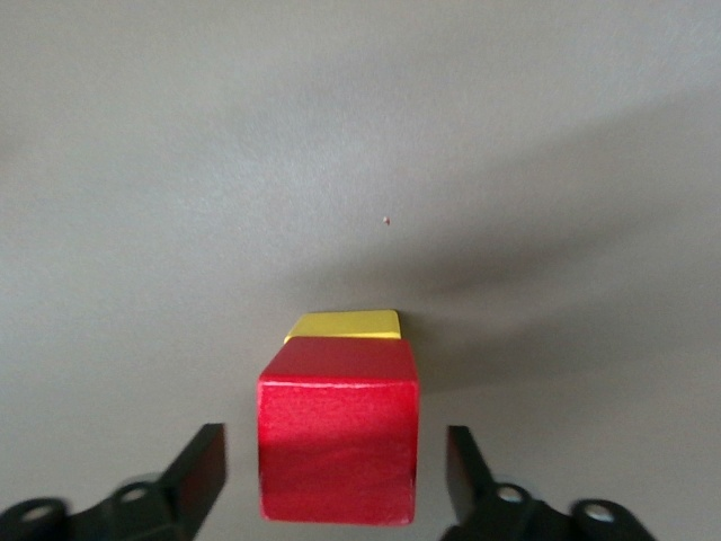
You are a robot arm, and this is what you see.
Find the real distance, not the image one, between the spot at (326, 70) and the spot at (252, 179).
They're about 6.5 cm apart.

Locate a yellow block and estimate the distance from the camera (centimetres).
(344, 326), 20.3 cm

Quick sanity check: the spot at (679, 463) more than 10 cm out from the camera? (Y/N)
Y.

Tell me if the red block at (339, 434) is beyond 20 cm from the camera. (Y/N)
N.

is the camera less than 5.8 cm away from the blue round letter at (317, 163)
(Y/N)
I don't see the blue round letter anywhere in the frame.

